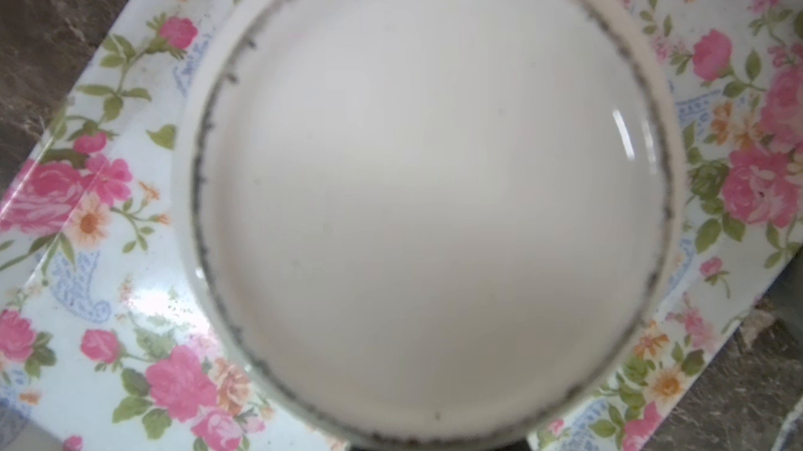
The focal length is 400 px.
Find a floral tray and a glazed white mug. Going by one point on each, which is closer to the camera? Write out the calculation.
Floral tray: at (73, 392), depth ≈ 14.4 cm
Glazed white mug: at (466, 81), depth ≈ 5.9 cm
Compare the depths: 5.9 < 14.4
Closer to the camera: glazed white mug
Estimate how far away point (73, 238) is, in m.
0.14
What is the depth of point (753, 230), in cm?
14.5
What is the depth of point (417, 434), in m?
0.06
